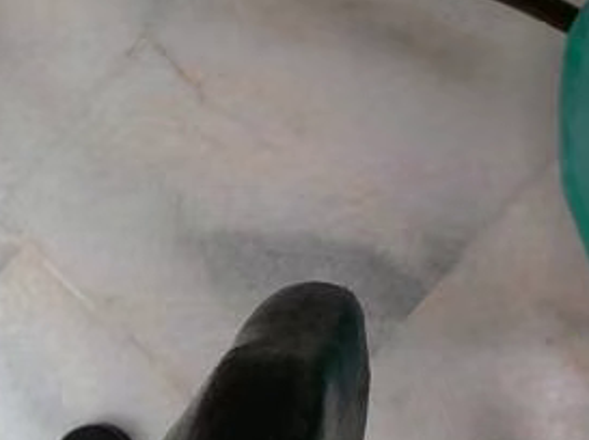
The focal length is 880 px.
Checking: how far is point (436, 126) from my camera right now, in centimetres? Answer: ~67.6 cm.
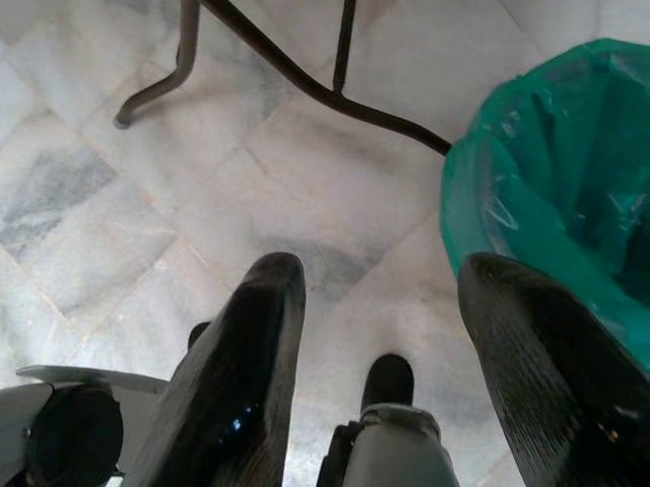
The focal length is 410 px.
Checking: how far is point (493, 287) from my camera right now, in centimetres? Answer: ~8.1 cm.
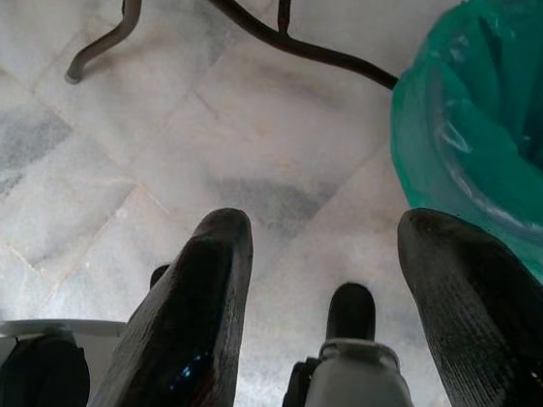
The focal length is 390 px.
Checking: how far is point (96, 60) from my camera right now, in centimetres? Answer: ~76.2 cm.
